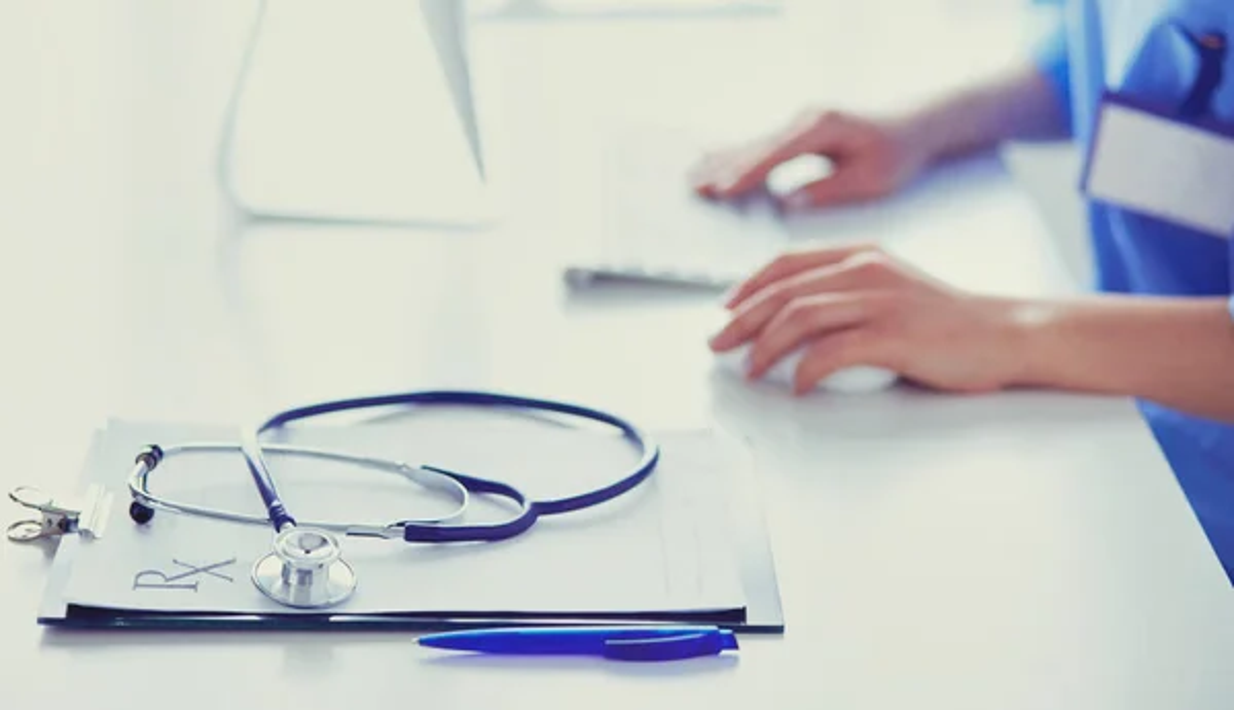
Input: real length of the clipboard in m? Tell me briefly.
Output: Approximately 0.33 m.
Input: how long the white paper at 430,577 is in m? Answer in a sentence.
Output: My estimate is 0.30 m.
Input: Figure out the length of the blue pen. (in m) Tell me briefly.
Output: Roughly 0.14 m at its longest.
